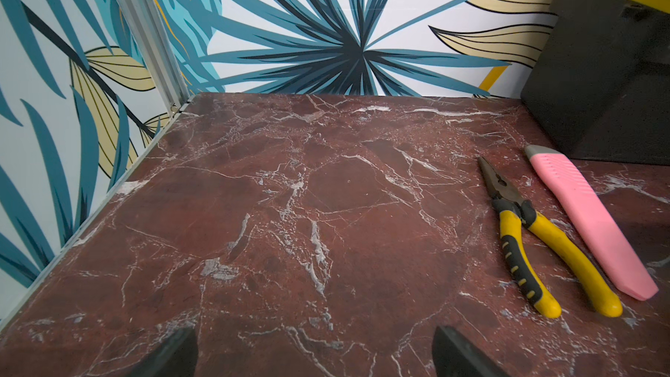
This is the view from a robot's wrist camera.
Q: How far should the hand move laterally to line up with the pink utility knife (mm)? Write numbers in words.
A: right two hundred thirty-seven millimetres
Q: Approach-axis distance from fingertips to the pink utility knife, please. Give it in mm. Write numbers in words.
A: one hundred one millimetres
